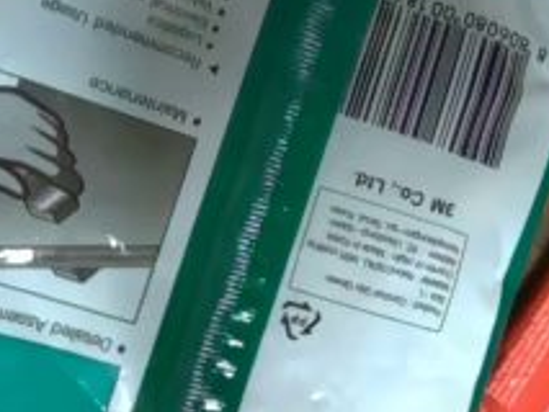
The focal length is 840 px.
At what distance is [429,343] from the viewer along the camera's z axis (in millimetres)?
183

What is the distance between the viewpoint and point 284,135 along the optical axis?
0.583ft

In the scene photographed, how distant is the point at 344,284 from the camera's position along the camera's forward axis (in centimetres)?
18.0

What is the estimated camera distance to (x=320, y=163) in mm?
179

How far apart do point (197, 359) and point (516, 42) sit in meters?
0.098

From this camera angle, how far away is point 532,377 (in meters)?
0.195

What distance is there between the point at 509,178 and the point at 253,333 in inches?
2.59

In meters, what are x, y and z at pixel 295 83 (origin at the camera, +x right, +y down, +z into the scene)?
(0.005, -0.025, 0.178)

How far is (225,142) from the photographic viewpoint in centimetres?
17.6

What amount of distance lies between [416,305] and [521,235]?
0.099 ft

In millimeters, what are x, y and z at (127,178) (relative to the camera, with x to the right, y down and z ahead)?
(-27, -5, 174)

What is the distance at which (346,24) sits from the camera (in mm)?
180

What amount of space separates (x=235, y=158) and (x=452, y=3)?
58 millimetres

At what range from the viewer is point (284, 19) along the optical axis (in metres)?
0.178

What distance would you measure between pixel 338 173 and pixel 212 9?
41mm

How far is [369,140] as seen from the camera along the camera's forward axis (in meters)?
0.180

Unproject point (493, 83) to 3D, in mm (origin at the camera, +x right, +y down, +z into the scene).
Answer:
(49, -28, 184)

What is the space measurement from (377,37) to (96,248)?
0.072m
